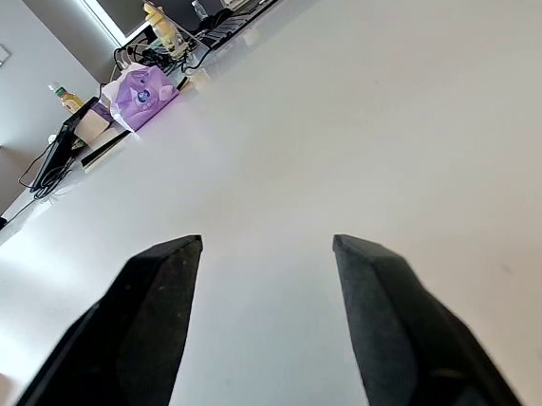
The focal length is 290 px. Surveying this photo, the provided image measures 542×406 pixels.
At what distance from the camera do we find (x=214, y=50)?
732 mm

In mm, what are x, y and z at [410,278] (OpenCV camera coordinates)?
(32, 17, 65)

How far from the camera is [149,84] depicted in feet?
1.809

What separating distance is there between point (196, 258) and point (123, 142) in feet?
1.740

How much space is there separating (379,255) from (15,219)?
2.726 feet

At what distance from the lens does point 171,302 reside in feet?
0.247

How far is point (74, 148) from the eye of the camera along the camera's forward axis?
878mm

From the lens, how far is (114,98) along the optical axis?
561mm

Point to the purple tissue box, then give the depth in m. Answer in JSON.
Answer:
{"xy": [139, 89], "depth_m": 0.547}

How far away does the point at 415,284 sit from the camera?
0.207 feet

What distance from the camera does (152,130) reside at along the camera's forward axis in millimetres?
493

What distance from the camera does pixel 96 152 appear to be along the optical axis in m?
0.611

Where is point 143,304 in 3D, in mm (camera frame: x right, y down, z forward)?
(-28, 22, 63)
